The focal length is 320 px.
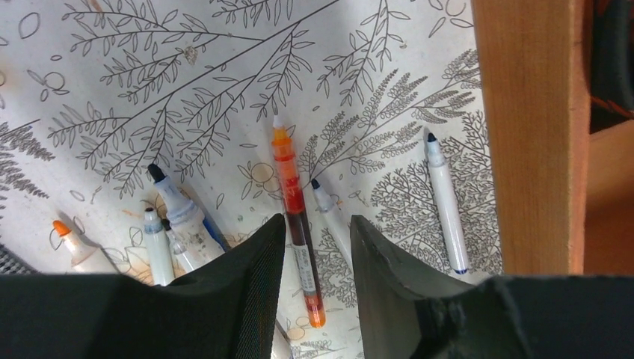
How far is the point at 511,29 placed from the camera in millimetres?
112

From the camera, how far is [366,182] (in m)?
0.157

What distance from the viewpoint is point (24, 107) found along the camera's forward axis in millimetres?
123

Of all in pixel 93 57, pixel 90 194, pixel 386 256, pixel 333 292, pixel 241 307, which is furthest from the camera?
pixel 333 292

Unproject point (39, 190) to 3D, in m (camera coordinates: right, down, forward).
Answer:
(-0.120, 0.003, 0.137)

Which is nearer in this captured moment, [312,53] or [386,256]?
[386,256]

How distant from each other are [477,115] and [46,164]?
0.189 m

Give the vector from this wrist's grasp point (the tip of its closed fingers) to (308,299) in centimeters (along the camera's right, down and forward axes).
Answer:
(-0.5, 4.4, 2.4)

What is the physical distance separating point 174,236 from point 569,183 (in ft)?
0.527

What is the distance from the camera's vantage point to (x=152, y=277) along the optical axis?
0.158 m

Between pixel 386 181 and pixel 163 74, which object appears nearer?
pixel 163 74

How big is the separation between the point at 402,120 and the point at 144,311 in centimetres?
13.0

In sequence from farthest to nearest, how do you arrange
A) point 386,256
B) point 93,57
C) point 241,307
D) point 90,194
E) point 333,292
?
point 333,292, point 90,194, point 93,57, point 386,256, point 241,307

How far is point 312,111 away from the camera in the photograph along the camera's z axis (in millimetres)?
139

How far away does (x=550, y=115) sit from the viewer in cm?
10.9

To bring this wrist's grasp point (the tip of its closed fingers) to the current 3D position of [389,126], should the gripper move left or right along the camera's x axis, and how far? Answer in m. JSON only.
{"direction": "right", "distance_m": 0.032}

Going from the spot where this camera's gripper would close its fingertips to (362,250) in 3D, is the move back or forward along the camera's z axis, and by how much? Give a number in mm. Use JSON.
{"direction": "back", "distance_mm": 38}

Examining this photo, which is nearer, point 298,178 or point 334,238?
point 298,178

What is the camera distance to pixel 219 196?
0.149 metres

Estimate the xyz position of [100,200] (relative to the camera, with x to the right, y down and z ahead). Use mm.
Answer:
(-98, 8, 142)

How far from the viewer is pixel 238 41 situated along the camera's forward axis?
0.405 ft

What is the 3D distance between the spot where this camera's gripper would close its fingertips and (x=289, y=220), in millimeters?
14

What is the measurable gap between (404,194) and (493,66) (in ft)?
0.223

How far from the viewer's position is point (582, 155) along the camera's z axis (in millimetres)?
107

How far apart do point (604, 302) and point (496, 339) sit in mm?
11

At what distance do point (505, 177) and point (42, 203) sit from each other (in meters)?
0.211

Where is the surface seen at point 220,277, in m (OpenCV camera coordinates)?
(-0.024, 0.023, 0.078)
